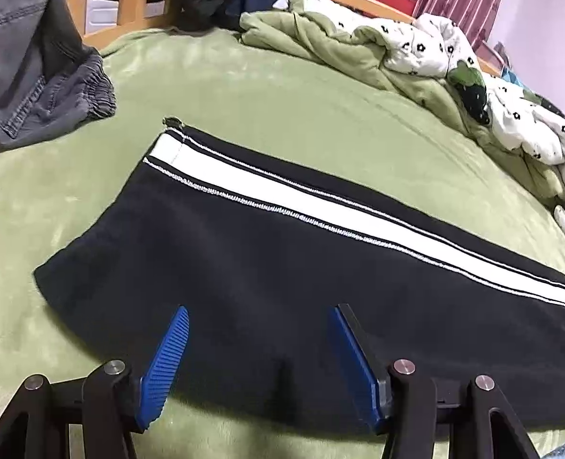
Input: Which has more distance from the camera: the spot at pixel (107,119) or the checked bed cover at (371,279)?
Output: This image doesn't seem to have a checked bed cover in it.
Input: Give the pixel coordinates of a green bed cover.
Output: (263,105)
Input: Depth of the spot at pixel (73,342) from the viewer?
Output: By my estimate, the spot at pixel (73,342) is 5.3in from the camera.
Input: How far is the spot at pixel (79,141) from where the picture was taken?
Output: The spot at pixel (79,141) lies at roughly 10.2in from the camera.
